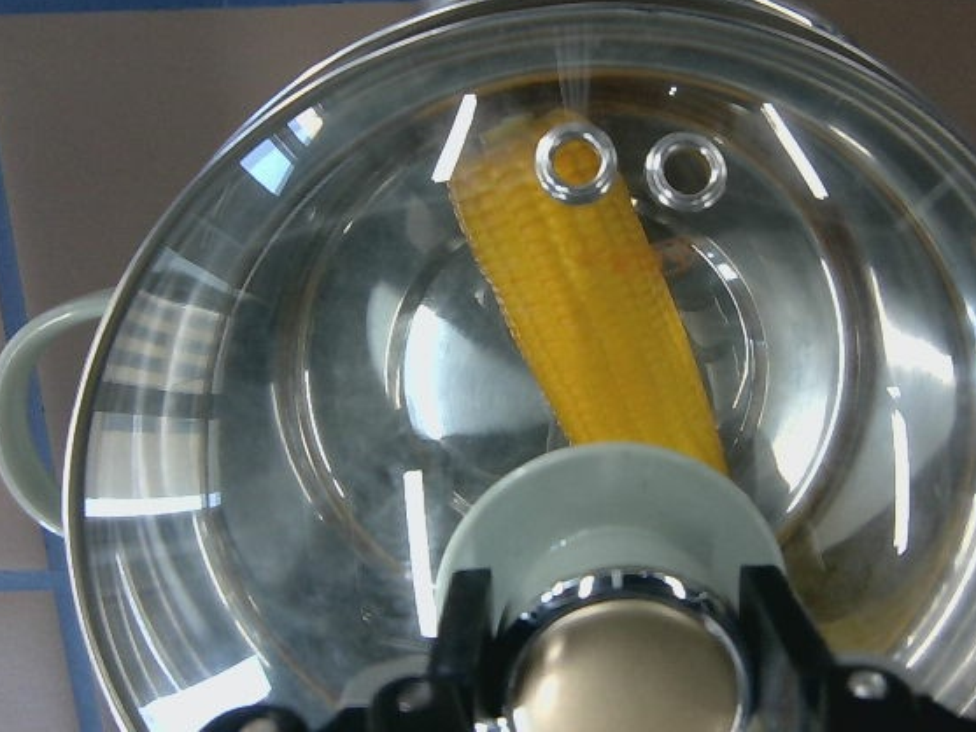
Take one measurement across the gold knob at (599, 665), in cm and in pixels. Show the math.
Actual size ~ 3.6 cm
Edge pixels: (517, 665), (733, 665)
Size in pixels = 733 - 517 = 216 px
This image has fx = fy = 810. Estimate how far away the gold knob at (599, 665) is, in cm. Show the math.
Distance from the camera = focal length * actual size / size in pixels = 810 * 3.6 / 216 = 13.5 cm
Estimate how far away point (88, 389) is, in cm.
18.1
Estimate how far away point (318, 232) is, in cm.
21.2
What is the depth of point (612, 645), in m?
0.13
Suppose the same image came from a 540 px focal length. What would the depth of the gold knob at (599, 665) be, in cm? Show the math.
Distance from the camera = focal length * actual size / size in pixels = 540 * 3.6 / 216 = 9.0 cm
